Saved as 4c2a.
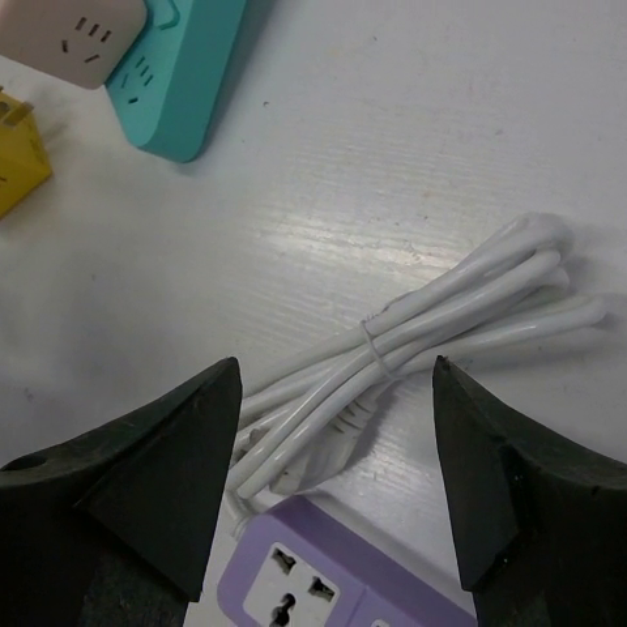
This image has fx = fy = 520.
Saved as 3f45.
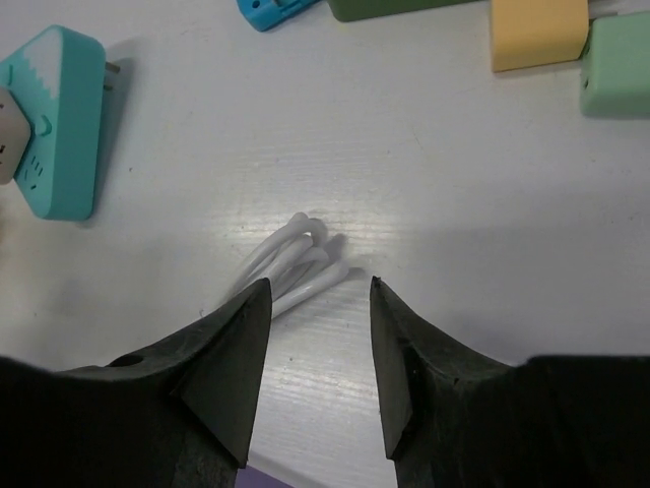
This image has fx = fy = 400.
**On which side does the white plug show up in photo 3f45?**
Left

